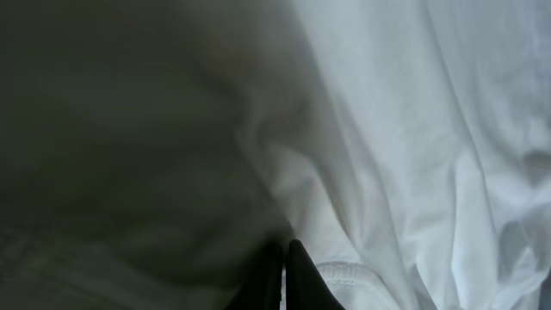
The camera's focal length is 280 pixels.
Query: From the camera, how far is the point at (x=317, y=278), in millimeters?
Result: Its depth is about 71 millimeters.
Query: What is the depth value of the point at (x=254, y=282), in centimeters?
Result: 6.7 centimeters, roughly.
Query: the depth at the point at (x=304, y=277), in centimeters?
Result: That's 7.0 centimeters.
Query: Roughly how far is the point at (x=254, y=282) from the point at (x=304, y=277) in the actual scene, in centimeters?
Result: Around 1.3 centimeters.
